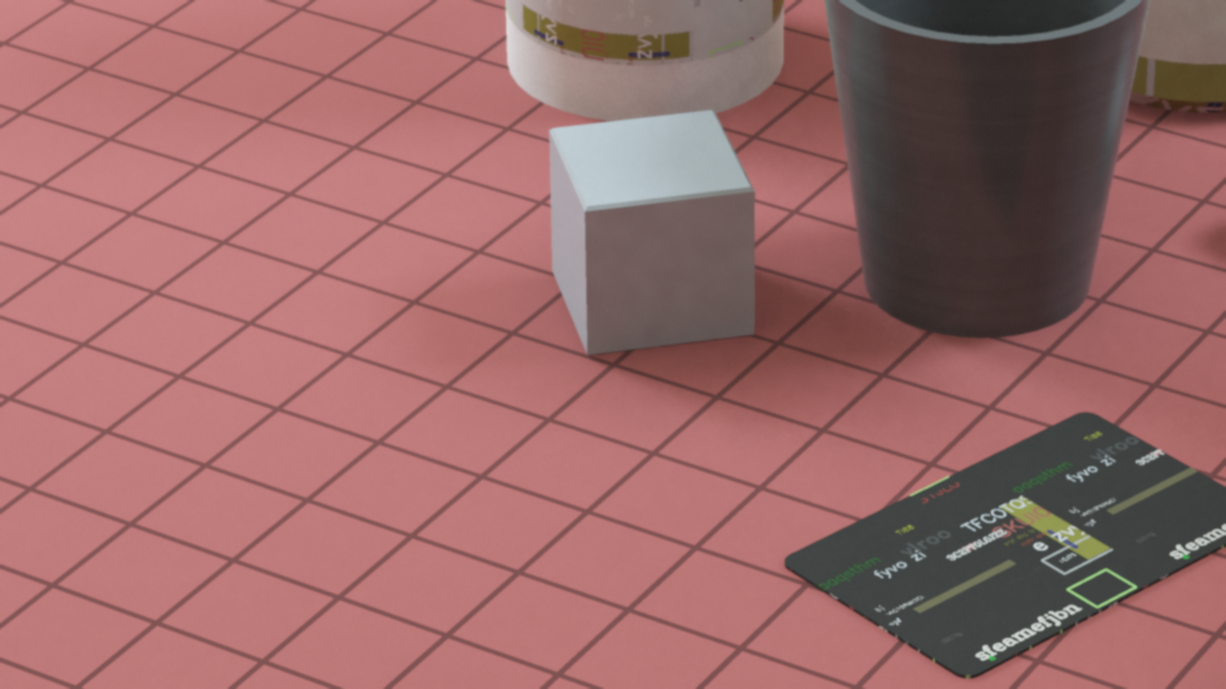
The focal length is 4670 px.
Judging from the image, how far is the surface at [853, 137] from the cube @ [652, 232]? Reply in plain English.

~47 mm

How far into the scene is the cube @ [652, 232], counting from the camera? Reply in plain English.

It's 977 mm away.

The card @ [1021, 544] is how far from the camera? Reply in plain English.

Maybe 925 mm.

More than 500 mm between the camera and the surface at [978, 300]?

yes

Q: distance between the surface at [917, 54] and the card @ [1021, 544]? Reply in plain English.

Looks like 104 mm.

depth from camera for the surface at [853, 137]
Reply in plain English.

Approximately 984 mm.

